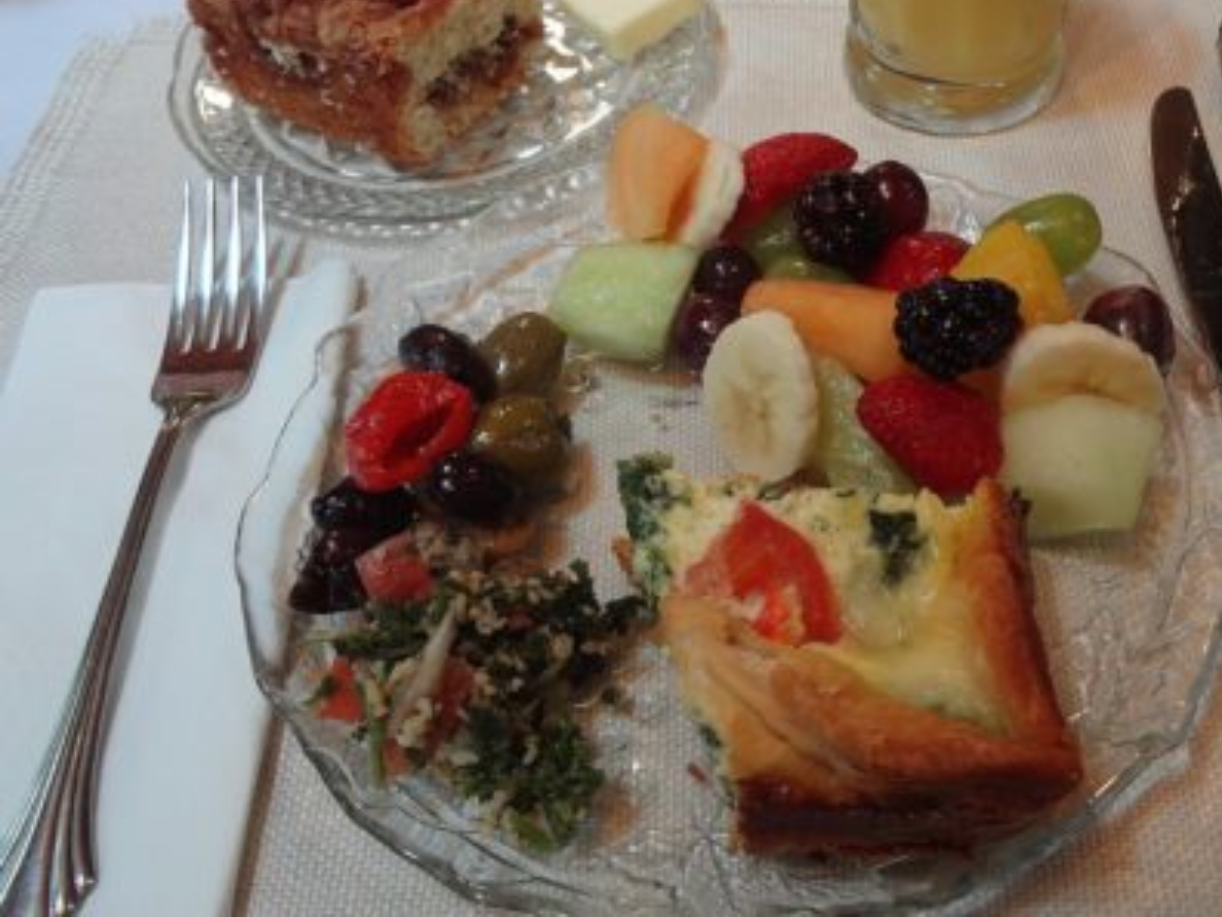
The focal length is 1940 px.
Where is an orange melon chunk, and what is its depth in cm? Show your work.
Position in the image: (837, 322)
Opposite edges: (754, 282), (908, 365)
Apparent size = sqrt((908 - 754)**2 + (365 - 282)**2) = 175 px
Actual size ~ 3.9 cm
Distance = focal length * actual size / apparent size = 1940 * 3.9 / 175 = 43.2 cm
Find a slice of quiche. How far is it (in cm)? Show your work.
Position in the image: (856, 659)
Opposite edges: (621, 480), (1053, 801)
Apparent size = sqrt((1053 - 621)**2 + (801 - 480)**2) = 538 px
Actual size ~ 10.2 cm
Distance = focal length * actual size / apparent size = 1940 * 10.2 / 538 = 36.8 cm
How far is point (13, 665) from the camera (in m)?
0.41
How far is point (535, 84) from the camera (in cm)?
54.1
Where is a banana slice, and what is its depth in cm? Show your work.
Position in the image: (763, 396)
Opposite edges: (754, 313), (773, 480)
Apparent size = sqrt((773 - 754)**2 + (480 - 313)**2) = 168 px
Actual size ~ 3.6 cm
Distance = focal length * actual size / apparent size = 1940 * 3.6 / 168 = 41.6 cm
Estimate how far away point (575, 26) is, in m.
0.55
